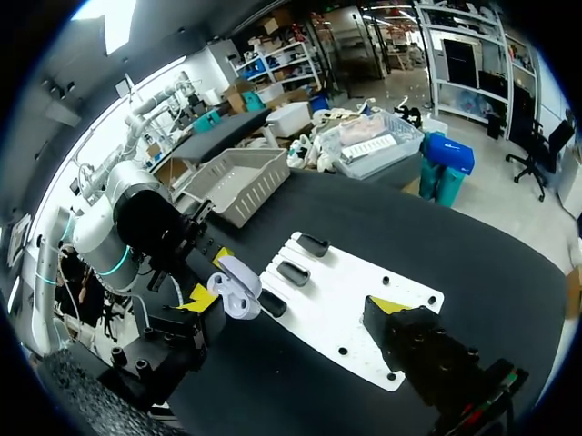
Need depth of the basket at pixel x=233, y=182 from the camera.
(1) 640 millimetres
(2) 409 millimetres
1
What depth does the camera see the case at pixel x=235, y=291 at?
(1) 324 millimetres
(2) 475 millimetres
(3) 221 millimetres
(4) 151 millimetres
4
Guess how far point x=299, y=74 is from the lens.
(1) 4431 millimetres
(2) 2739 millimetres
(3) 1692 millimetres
2
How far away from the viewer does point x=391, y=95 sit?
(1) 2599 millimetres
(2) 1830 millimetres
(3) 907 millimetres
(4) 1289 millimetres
1
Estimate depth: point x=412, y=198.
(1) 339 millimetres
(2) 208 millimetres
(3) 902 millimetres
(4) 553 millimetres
1
